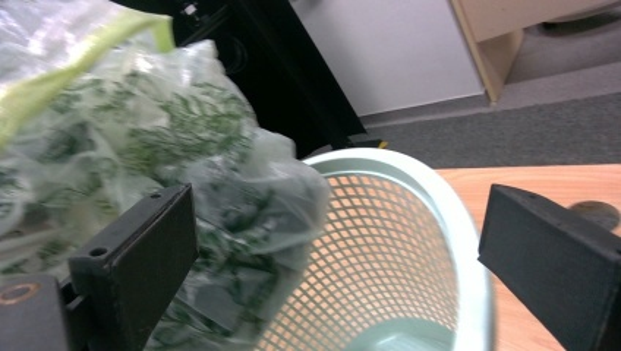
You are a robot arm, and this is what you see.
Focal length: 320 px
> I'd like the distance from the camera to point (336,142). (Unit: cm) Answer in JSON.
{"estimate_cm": 169.4}
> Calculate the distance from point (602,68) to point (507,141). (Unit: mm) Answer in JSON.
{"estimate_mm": 448}
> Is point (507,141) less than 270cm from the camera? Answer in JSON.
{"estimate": true}
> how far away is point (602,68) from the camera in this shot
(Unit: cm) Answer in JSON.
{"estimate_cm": 123.9}
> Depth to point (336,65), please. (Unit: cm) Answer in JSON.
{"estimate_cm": 170.7}
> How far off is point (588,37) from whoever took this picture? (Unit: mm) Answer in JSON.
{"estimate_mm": 1406}
